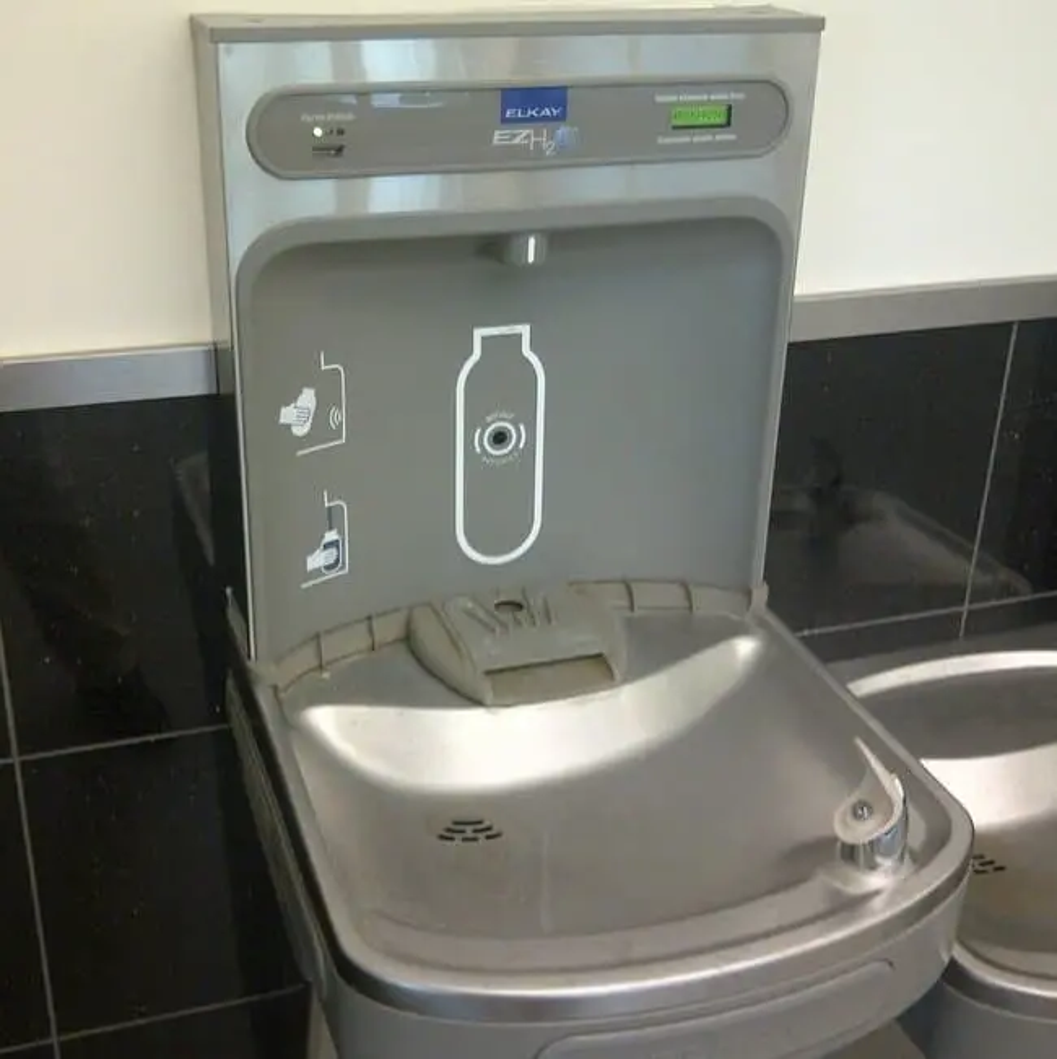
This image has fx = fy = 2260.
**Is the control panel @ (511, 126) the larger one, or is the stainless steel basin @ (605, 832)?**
I think the stainless steel basin.

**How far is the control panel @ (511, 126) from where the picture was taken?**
Close to 1.56 m.

